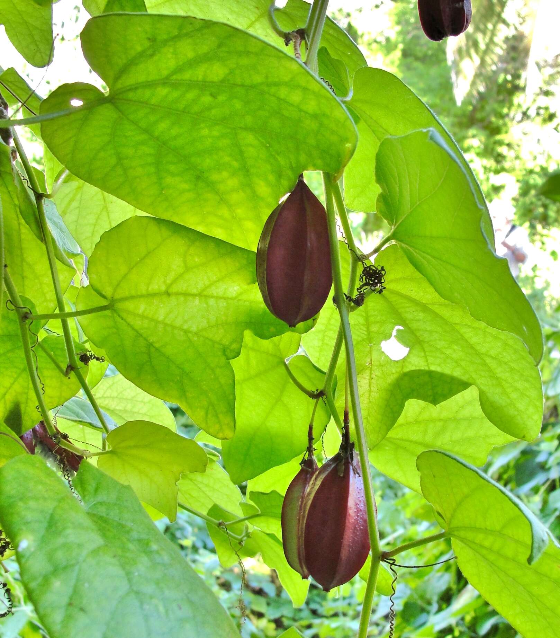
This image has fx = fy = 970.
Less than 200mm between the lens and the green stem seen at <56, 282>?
no

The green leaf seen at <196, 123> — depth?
309mm

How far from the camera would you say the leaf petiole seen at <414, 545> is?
322mm

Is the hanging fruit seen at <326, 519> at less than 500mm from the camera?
yes

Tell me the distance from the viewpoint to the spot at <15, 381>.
371mm

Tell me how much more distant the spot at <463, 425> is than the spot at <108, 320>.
54mm

